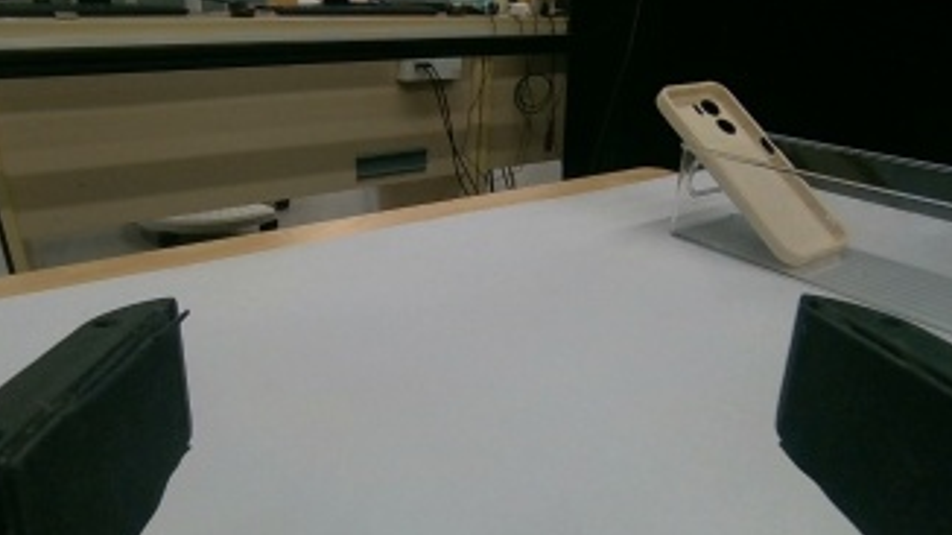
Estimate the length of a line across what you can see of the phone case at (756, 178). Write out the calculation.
Physical size ≈ 17.4 cm
Endpoints: (680, 86), (822, 257)
Size in the image = √((822 − 680)² + (257 − 86)²) = 222 px
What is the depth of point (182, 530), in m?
0.223
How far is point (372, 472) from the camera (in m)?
0.252
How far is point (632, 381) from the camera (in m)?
0.312
